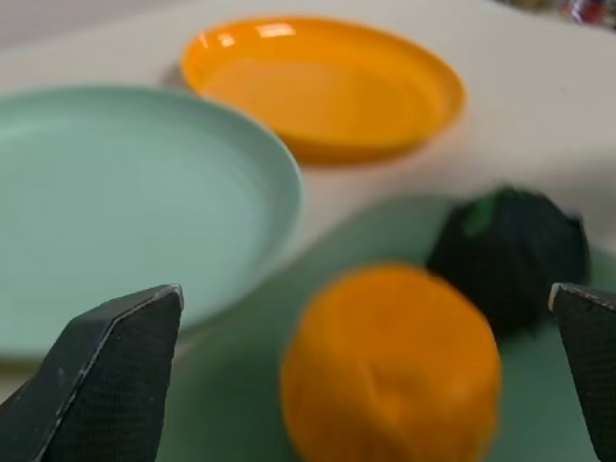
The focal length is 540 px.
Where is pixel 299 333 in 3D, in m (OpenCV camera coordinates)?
(-0.003, 0.029, 0.152)

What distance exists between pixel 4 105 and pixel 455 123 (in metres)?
0.281

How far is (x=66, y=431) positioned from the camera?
0.195ft

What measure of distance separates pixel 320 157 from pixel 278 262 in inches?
3.66

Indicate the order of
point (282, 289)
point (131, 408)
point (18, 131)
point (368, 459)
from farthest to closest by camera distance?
point (18, 131), point (282, 289), point (368, 459), point (131, 408)

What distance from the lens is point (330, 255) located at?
0.255 m

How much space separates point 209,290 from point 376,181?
0.130m

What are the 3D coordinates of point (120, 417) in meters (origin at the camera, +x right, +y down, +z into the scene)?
(-0.025, 0.025, 0.071)

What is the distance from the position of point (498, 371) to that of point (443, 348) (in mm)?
18

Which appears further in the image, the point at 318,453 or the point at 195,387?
the point at 195,387

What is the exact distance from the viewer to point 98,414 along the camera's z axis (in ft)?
0.217

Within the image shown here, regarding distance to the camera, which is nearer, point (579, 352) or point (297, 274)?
point (579, 352)

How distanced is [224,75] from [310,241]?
0.184 m

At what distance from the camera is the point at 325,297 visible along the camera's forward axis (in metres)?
0.157

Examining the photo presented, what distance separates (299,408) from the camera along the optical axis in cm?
14.8

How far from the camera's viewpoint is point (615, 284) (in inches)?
9.90

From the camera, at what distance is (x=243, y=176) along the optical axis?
0.290 m

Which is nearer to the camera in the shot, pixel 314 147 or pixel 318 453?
pixel 318 453

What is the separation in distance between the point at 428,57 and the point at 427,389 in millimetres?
344

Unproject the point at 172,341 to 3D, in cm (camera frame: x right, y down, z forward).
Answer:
(-2.4, 1.9, 9.4)

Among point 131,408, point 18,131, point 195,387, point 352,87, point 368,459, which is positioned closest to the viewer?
point 131,408

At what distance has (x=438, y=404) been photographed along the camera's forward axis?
0.137 m

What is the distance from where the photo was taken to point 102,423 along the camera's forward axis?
6.7 centimetres
